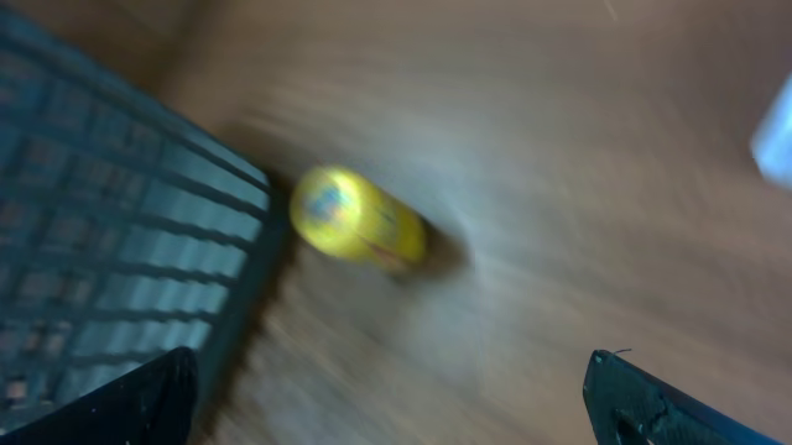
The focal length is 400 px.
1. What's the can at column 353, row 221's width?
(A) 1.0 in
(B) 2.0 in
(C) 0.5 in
B
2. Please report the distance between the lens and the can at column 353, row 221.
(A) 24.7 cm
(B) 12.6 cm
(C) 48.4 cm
A
